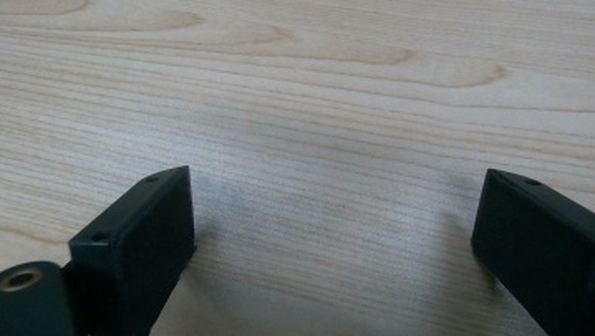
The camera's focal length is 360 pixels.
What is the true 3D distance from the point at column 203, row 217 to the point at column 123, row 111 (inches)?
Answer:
2.0 inches
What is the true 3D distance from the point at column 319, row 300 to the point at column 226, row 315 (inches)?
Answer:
1.0 inches
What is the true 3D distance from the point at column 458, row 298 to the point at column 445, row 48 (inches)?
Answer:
3.6 inches
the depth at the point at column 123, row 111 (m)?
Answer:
0.124 meters
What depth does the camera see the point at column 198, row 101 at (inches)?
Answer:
4.9 inches
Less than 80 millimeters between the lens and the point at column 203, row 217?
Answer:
Nope
